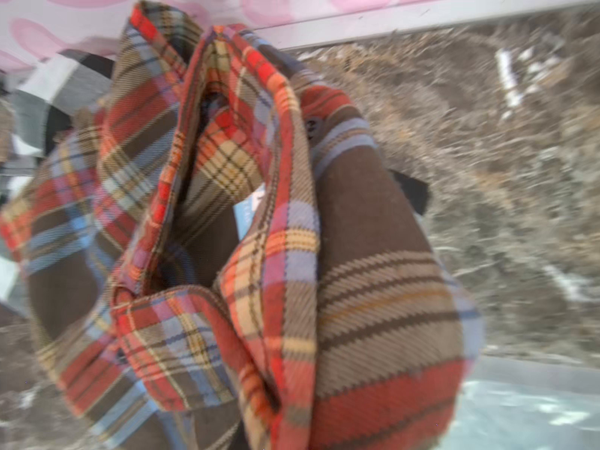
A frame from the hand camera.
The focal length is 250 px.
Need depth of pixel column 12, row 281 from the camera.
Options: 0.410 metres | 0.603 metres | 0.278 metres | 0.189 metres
0.189 metres
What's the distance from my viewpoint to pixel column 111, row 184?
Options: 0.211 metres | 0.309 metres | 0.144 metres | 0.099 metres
0.144 metres
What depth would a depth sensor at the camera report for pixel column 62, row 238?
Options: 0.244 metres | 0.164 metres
0.164 metres
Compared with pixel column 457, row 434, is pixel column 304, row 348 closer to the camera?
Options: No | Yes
Yes
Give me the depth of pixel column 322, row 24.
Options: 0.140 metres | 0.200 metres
0.200 metres
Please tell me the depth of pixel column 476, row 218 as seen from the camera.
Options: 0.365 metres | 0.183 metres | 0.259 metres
0.183 metres
